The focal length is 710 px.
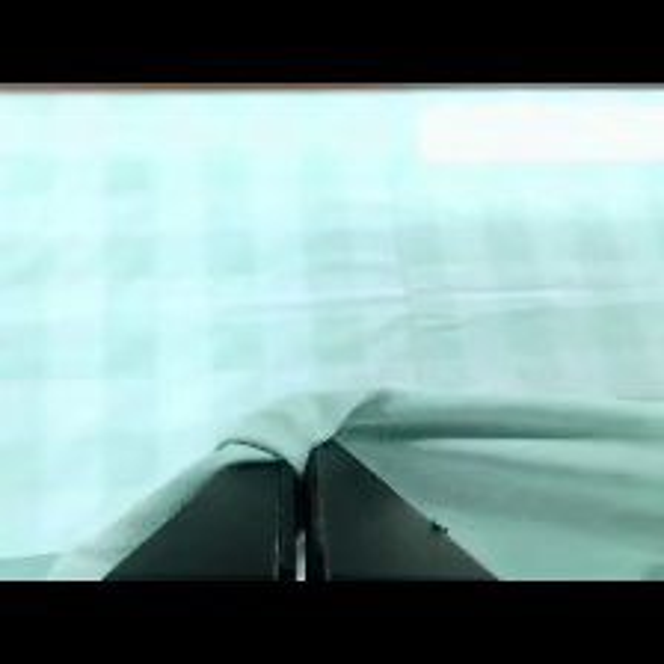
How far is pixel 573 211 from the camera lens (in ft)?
2.02

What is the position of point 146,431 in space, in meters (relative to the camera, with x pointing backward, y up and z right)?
(-0.507, -0.063, -0.115)

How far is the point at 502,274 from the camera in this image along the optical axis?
58.5cm

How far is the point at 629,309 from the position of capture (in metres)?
0.59

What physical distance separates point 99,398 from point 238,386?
0.328 feet

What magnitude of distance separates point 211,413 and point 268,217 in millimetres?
170

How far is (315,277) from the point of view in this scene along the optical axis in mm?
566

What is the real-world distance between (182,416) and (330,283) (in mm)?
157

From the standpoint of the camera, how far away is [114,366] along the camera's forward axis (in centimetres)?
52.2

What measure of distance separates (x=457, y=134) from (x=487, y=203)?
0.231 ft

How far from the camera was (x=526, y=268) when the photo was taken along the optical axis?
589 mm

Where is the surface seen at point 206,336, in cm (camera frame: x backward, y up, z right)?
(-53.8, 0.5, -7.8)

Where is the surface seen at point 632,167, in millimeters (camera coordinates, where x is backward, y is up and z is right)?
(-635, 157, 289)

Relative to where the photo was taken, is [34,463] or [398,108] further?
[398,108]

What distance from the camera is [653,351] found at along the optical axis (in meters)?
0.57

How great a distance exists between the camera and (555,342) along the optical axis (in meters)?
0.57

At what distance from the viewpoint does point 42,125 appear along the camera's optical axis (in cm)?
57.6

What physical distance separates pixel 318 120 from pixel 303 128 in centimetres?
1.6

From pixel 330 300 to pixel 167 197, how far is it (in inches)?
6.11

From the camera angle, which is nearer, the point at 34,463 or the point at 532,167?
the point at 34,463
